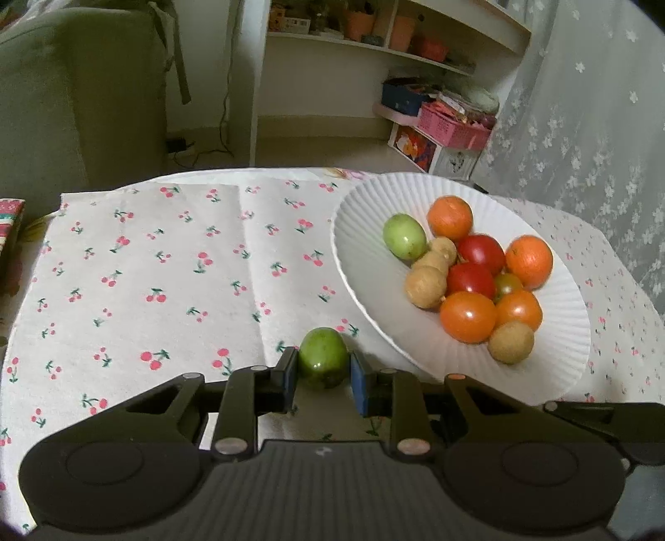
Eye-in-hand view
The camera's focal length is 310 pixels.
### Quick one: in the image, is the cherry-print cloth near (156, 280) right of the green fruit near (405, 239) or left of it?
Left

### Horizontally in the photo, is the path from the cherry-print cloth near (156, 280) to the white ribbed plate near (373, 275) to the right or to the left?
Right

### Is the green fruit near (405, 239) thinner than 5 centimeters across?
Yes

